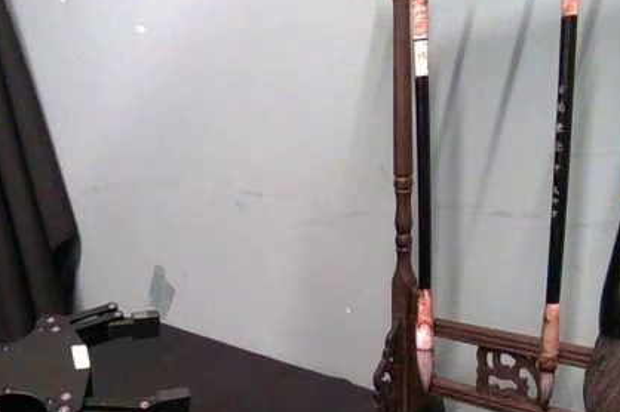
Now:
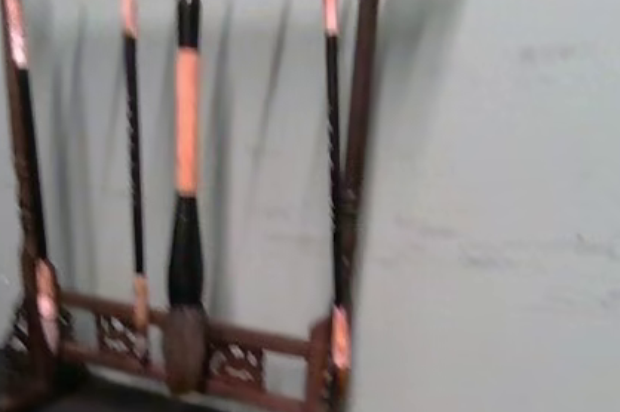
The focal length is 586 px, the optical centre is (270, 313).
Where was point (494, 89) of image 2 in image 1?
out of view
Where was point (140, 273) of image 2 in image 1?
[554, 301]
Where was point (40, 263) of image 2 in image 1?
[422, 289]
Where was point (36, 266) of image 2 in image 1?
[415, 292]
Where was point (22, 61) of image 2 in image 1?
[423, 68]
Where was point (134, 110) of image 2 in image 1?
[566, 105]
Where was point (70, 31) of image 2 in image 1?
[452, 35]
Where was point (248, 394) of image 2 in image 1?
out of view
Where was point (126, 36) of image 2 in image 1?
[566, 17]
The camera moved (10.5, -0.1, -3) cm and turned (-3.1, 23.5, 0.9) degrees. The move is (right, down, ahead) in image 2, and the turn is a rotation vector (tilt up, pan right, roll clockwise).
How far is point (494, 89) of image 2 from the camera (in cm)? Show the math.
Match in image 1: out of view, so can't triangulate
Depth by eye ≈ 33.6 cm
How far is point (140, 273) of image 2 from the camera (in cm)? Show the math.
Match in image 1: (554, 301)
Lens distortion: small
With the camera's turn undone = (554, 301) rotated by (3.1, -23.5, -0.9) degrees = (294, 269)
Shift in x = 294 - 140 = 154 px
Pixels from centre = 294 - 270 = 24 px
Depth = (focal length × move right - pixels from centre × move ahead) / shift = (586 × 10.5 - 24 × (-3)) / 154 = (6153 - (-72)) / 154 = 6225 / 154 = 40.4 cm
